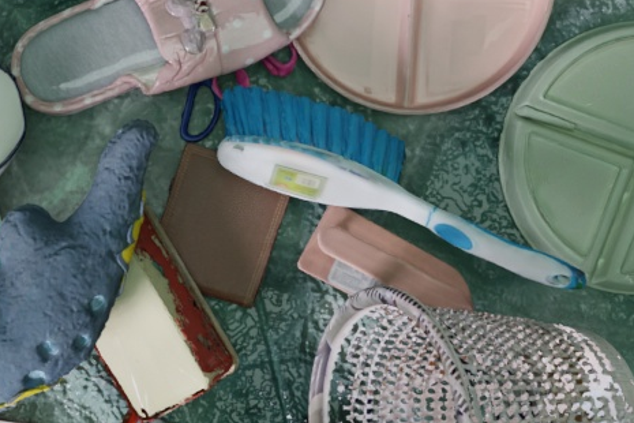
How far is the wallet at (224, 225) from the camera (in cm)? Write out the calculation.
Edge pixels: (244, 180), (205, 295)
Real size parallel to the image plane ≈ 10.4 cm
Apparent size = √((244 - 205)² + (295 - 180)²) = 121 px
Focal length ≈ 1250 px
Distance = focal length · real size / apparent size = 1250 · 10.4 / 121 = 107.4 cm
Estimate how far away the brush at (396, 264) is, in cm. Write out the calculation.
Edge pixels: (316, 227), (470, 310)
Real size parallel to the image plane ≈ 14.4 cm
Apparent size = √((470 - 316)² + (310 - 227)²) = 175 px
Distance = focal length · real size / apparent size = 1250 · 14.4 / 175 = 102.9 cm
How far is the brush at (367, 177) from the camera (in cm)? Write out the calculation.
Edge pixels: (216, 149), (585, 277)
Real size parallel to the image plane ≈ 31.7 cm
Apparent size = √((585 - 216)² + (277 - 149)²) = 391 px
Distance = focal length · real size / apparent size = 1250 · 31.7 / 391 = 101.3 cm
